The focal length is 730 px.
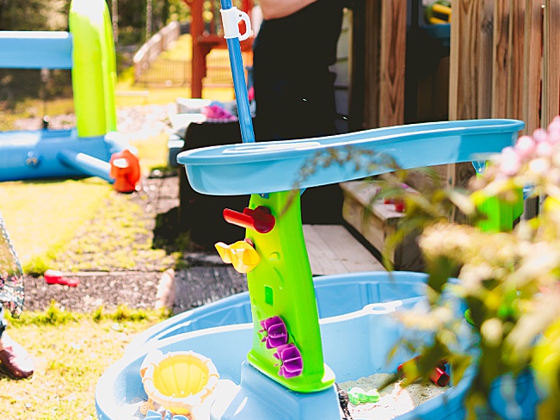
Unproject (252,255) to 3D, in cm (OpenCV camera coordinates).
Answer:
(-6, 10, 164)

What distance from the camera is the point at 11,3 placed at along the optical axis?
21.2 m

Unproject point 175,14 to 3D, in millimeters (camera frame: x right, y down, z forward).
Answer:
(-4958, -9355, 34267)

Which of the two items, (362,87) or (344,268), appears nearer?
(344,268)

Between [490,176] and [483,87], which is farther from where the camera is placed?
[483,87]

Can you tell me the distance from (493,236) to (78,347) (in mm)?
2471

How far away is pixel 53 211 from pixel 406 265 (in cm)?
347

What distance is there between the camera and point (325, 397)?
1.63m

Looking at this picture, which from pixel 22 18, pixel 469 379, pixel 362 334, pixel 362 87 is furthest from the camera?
pixel 22 18

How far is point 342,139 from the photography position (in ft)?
4.94

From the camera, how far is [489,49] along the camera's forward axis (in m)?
2.96

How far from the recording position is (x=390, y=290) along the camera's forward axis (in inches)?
92.2

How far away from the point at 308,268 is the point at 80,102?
6.37m

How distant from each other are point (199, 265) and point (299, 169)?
282cm

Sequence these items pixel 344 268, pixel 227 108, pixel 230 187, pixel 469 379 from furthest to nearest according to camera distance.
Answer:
pixel 227 108 → pixel 344 268 → pixel 469 379 → pixel 230 187

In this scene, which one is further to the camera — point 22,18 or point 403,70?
point 22,18

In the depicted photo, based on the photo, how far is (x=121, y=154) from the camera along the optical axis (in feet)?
21.8

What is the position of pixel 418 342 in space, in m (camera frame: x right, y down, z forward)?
(0.14, 0.14, 0.81)

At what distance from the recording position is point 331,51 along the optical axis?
4.28m

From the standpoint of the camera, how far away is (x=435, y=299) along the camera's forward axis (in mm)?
758

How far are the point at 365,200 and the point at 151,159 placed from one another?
5.69 meters

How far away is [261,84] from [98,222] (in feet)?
6.06

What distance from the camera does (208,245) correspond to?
4548mm
